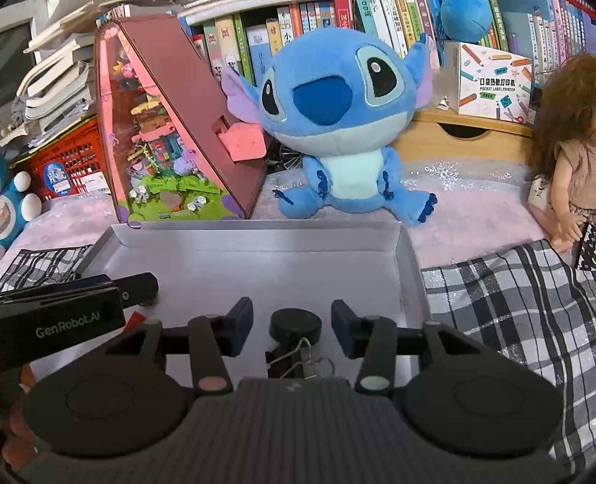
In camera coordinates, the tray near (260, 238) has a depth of 23.8 cm.
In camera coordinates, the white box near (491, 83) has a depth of 24.3 cm.
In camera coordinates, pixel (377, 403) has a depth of 4.9 cm.
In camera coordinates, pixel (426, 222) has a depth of 25.8 cm.
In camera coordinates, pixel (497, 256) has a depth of 19.8 cm.
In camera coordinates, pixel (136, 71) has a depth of 18.8 cm.
